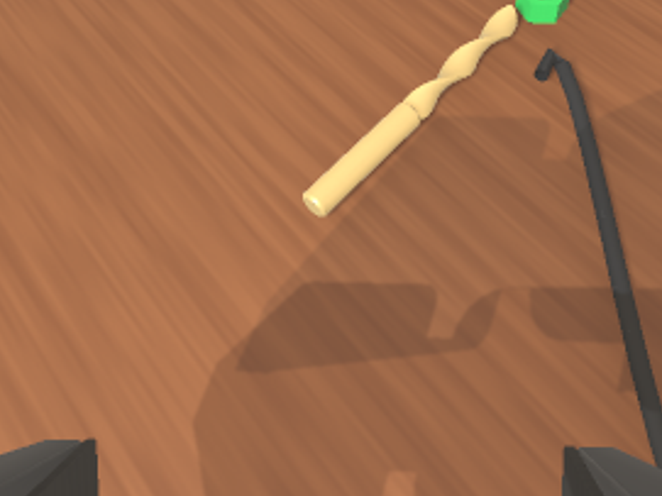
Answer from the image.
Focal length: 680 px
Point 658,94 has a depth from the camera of 0.172m.
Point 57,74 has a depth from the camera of 0.200m.
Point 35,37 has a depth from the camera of 0.209m.
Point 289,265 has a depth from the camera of 0.160m.
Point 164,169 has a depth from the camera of 0.178m.
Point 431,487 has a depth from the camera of 0.132m.
